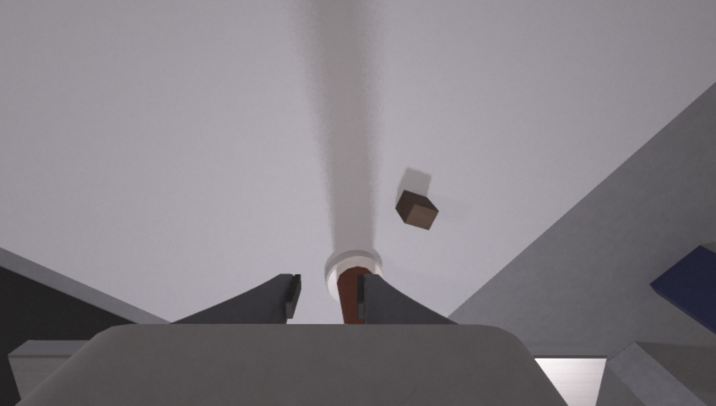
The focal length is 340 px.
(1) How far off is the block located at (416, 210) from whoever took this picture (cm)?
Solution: 44.9 cm
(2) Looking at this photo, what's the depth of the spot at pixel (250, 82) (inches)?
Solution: 15.3 in
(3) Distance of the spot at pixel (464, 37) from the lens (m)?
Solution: 0.411 m
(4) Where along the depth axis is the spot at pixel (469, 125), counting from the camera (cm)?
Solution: 46.2 cm
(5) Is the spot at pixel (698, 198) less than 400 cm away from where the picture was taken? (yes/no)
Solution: yes
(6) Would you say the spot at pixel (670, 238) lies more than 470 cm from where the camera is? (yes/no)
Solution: no
